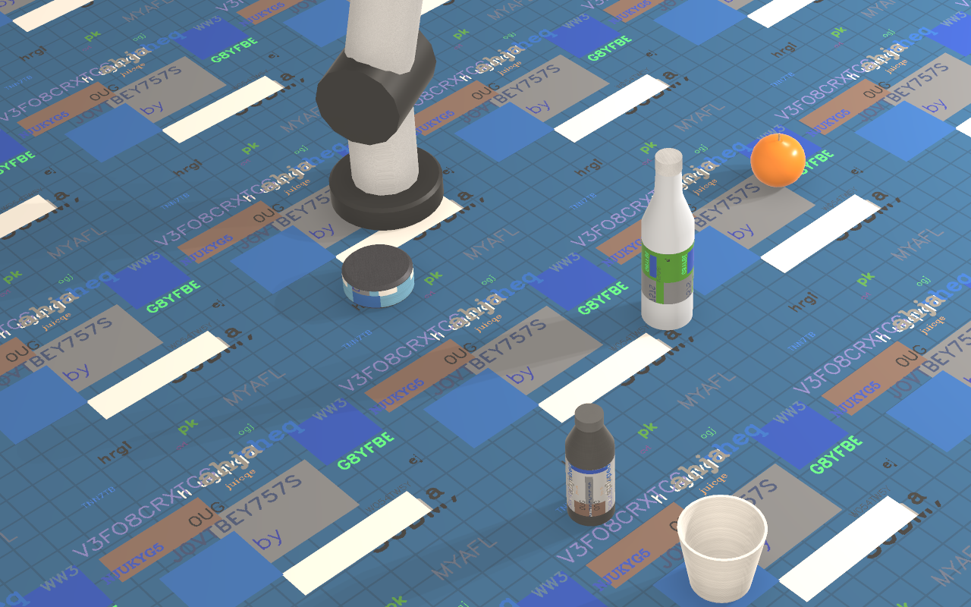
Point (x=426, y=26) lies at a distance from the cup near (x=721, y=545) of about 1.05 m.
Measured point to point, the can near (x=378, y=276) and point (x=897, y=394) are 0.62 m apart.
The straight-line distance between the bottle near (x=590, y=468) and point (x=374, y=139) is 0.57 m.
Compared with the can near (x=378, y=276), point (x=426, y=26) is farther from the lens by 0.45 m.
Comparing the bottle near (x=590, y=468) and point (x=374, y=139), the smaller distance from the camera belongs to the bottle near (x=590, y=468).
